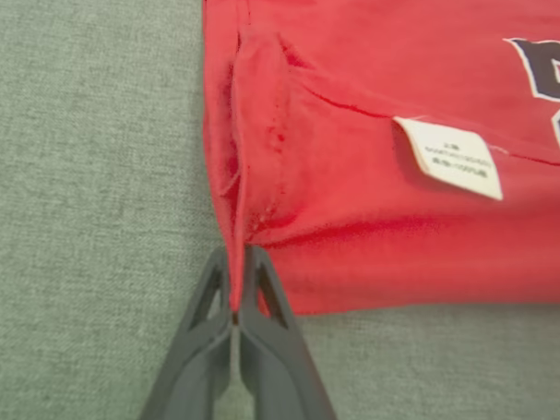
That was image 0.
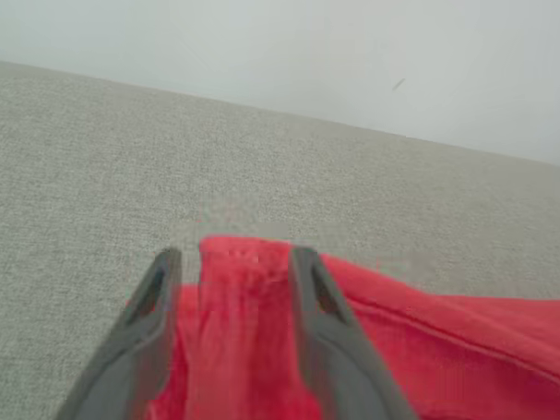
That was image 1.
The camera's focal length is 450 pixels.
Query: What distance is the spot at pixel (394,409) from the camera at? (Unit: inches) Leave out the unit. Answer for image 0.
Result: 5
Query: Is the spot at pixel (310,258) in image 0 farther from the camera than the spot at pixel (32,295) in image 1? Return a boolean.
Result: false
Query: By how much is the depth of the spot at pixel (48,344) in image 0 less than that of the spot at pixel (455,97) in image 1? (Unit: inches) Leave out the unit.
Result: 19
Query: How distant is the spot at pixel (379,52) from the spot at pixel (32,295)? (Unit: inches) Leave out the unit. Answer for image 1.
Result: 19
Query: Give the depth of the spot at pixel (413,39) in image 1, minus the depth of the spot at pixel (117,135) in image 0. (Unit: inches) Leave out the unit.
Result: 15
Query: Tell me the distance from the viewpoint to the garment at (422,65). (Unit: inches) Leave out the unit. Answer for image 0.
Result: 8
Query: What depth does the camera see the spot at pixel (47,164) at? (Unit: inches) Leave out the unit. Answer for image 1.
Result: 9
